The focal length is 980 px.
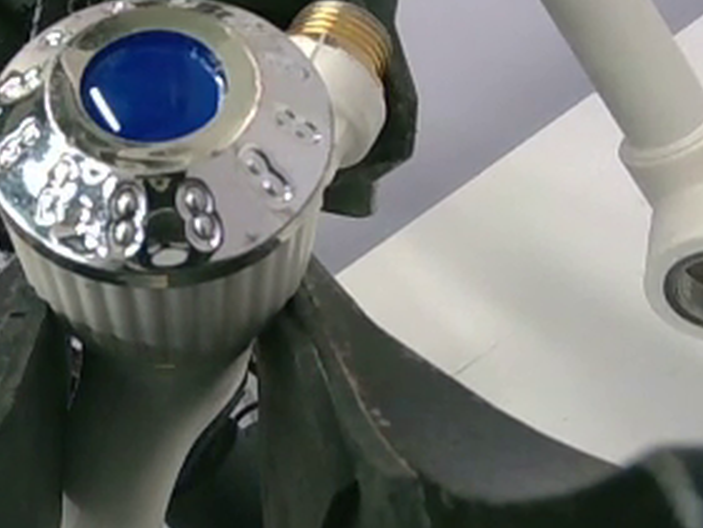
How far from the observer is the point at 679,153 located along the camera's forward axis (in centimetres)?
29.3

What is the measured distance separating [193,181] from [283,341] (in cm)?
2.1

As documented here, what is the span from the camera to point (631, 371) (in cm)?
51.4

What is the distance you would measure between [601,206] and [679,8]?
34.0 centimetres

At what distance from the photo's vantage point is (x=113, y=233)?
87mm

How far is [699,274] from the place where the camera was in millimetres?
292

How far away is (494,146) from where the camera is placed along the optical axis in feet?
2.814

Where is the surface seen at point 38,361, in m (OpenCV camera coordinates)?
(-0.030, 0.009, 0.090)

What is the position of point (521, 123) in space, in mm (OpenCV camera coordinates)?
(141, -120, 857)

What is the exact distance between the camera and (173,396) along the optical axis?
0.343 feet

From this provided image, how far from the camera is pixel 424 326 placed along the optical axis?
64.9 cm

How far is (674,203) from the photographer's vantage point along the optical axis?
11.62 inches

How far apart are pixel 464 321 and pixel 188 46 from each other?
0.540m

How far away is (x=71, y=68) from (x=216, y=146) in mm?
17

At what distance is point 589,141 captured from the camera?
73.5 centimetres

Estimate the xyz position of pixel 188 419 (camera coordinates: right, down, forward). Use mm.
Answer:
(-18, 17, 111)

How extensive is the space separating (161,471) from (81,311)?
30mm
